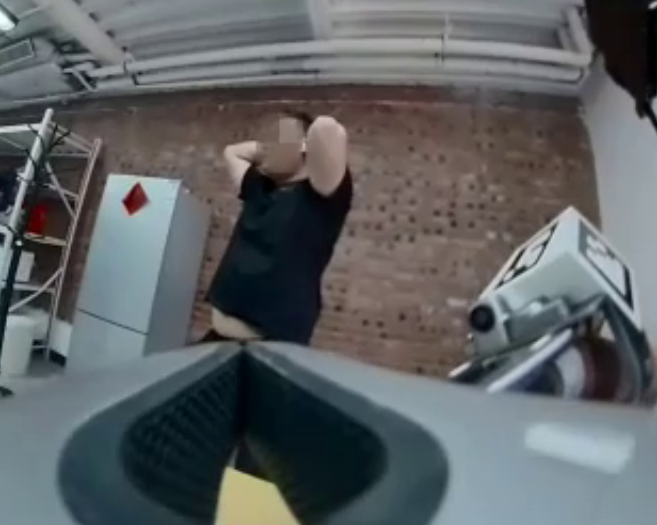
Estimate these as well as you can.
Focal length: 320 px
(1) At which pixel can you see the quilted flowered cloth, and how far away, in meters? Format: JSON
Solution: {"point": null, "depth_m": null}
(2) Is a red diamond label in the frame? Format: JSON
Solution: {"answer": true}
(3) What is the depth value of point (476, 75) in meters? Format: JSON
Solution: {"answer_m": 1.94}
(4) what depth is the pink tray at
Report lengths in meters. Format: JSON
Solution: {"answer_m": null}
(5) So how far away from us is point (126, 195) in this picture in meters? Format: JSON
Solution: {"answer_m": 1.55}
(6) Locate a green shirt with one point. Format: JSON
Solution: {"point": null}
